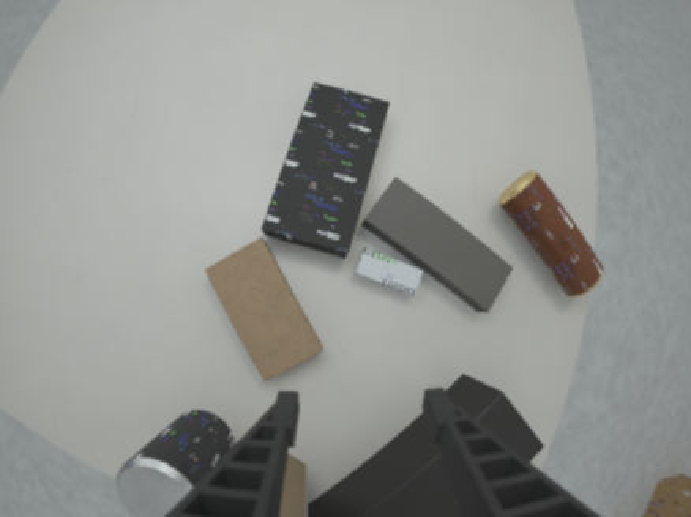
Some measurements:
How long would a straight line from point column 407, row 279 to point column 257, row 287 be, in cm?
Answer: About 13.0 cm.
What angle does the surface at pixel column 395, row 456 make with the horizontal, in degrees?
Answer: About 90°.
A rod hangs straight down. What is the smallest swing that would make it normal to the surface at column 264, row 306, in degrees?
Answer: About 0°.
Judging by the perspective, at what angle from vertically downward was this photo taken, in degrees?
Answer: About 9°.
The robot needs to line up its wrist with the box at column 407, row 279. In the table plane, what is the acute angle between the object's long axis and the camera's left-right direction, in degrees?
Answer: About 20°.
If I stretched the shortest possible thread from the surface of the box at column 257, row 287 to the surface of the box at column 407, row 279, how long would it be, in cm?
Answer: About 5.6 cm.
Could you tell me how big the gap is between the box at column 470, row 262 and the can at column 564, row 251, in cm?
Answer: About 3.7 cm.
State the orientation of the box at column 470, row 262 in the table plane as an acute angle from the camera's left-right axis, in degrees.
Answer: About 35°.
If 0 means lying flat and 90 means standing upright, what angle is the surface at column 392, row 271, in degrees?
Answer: About 0°.
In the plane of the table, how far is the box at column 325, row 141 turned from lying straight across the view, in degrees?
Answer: About 74°.
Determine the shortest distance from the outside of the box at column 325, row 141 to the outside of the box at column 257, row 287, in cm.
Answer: About 0.5 cm.
